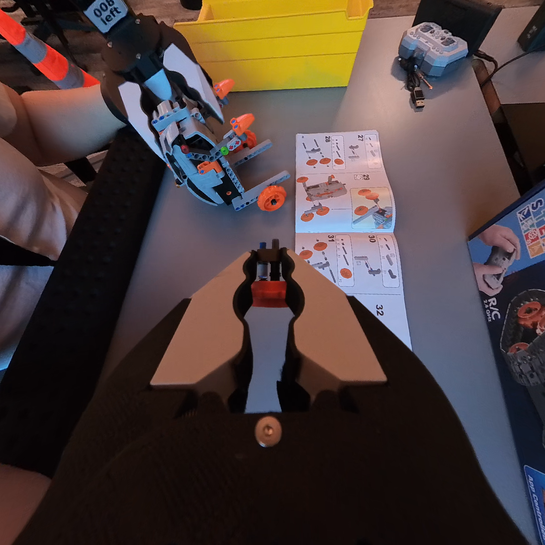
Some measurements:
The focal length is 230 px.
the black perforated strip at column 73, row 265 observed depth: 29 cm.
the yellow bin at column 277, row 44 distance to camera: 35 cm.
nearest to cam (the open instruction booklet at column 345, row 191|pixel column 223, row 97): Pixel column 223, row 97.
